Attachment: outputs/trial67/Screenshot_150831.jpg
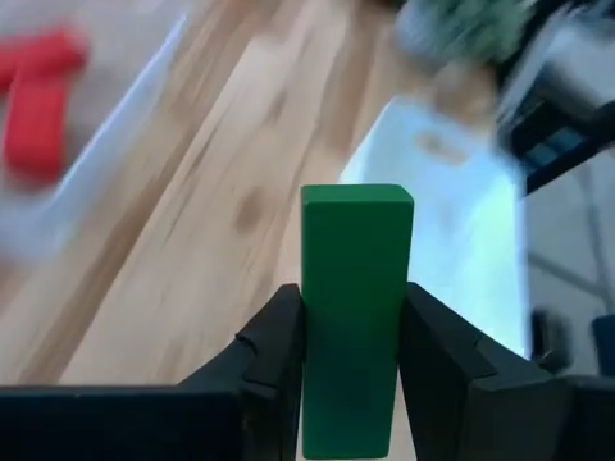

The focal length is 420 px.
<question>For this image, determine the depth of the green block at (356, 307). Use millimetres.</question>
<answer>94</answer>
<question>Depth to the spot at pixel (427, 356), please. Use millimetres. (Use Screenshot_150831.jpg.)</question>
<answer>77</answer>
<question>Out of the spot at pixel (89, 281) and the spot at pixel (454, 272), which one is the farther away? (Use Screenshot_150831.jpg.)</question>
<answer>spot at pixel (454, 272)</answer>
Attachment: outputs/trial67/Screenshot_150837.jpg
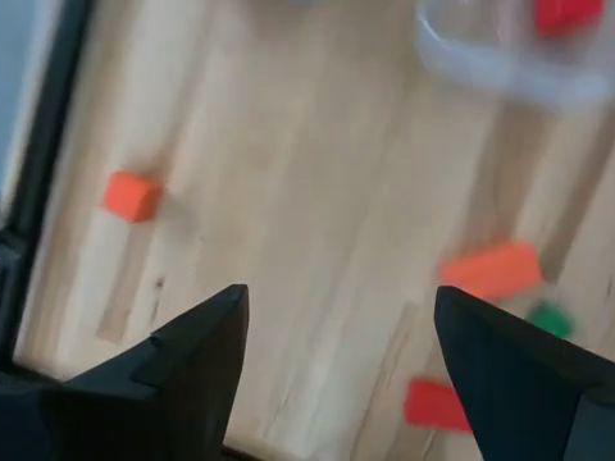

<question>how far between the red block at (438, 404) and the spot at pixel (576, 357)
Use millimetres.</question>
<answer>281</answer>
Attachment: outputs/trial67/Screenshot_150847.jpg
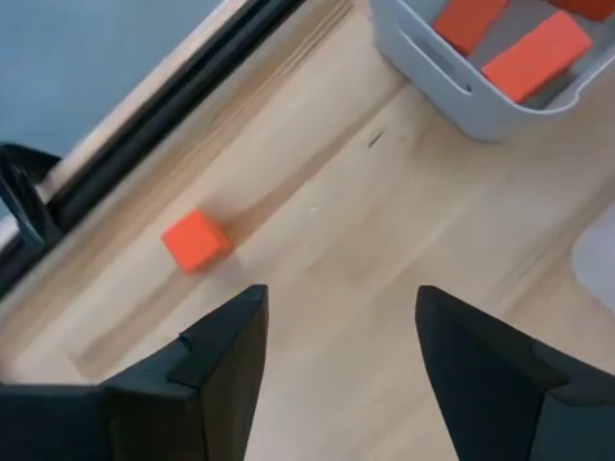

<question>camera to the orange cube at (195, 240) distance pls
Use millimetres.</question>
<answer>267</answer>
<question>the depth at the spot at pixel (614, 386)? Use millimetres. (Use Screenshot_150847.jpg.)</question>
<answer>60</answer>
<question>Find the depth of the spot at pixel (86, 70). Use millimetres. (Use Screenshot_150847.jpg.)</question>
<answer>1296</answer>
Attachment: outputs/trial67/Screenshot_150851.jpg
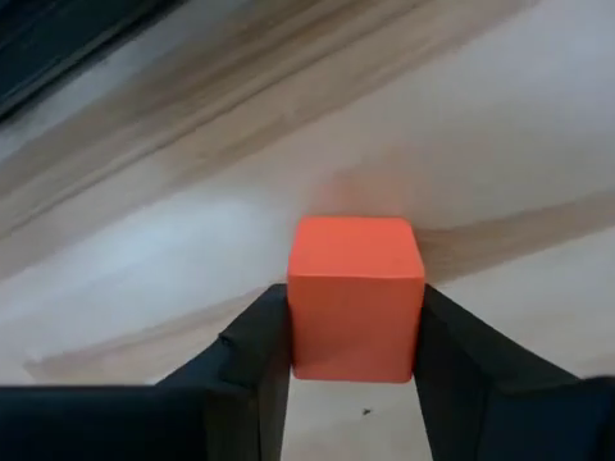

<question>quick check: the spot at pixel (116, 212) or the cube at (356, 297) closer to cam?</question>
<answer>cube at (356, 297)</answer>
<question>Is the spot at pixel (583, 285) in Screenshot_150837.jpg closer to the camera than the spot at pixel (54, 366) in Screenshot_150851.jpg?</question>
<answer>Nope</answer>
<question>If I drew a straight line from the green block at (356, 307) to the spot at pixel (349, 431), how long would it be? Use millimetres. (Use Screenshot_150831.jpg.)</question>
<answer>34</answer>
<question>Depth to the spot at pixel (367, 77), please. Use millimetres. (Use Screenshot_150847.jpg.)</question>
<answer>289</answer>
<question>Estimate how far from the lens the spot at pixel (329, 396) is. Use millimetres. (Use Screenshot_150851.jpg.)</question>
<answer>147</answer>
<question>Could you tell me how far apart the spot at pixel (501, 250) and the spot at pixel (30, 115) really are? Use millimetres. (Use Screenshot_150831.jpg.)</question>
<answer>357</answer>
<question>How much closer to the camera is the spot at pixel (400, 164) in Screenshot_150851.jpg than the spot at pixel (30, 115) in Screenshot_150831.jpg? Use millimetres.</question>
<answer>149</answer>
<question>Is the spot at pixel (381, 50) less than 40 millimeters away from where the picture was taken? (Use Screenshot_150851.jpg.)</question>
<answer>Nope</answer>
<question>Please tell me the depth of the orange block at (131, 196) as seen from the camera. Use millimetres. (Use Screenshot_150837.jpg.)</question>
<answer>315</answer>
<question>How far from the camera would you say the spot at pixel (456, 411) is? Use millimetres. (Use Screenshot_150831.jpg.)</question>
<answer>66</answer>
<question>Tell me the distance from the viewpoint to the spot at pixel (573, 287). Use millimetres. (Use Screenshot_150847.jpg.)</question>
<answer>262</answer>
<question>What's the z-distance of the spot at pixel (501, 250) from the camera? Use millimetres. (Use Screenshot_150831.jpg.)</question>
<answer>346</answer>
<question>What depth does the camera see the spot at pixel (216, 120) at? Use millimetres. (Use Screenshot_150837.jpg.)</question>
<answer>329</answer>
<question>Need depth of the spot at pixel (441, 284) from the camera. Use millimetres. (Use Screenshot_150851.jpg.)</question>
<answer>121</answer>
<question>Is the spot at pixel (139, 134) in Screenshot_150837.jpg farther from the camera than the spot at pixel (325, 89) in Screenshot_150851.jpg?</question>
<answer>Yep</answer>
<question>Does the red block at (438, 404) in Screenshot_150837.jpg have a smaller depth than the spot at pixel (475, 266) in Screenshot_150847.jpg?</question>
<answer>Nope</answer>
